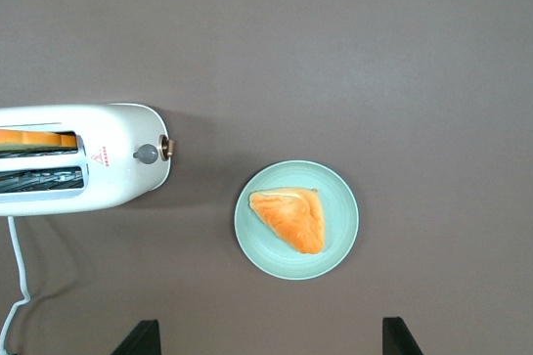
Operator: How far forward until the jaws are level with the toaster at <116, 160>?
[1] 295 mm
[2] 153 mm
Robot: 1
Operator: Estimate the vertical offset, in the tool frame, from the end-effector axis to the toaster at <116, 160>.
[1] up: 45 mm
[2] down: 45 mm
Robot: 1
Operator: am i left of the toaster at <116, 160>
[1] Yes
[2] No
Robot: 2
